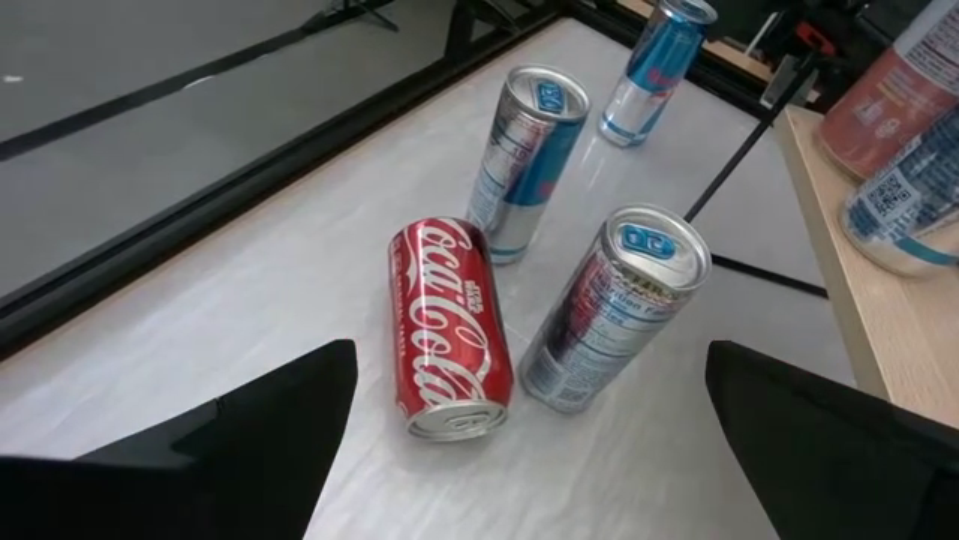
Query: How much should the claw move across and up or down to aim at the silver-blue can seen at column 670, row 39? Use centimetres. Roughly is fine. Say it as you would aloud.
Result: Fifteen centimetres to the right, then ten centimetres up
Query: how far r the fingers from the red can seen at column 454, row 368
Use centimetres. Roughly is fine. Say it as you would aloud.
Result: Thirteen centimetres
Query: Estimate the distance from the camera to the silver-blue can seen at column 670, row 39. Use centimetres. Roughly is fine. Say it as you would aloud.
Result: Forty-two centimetres
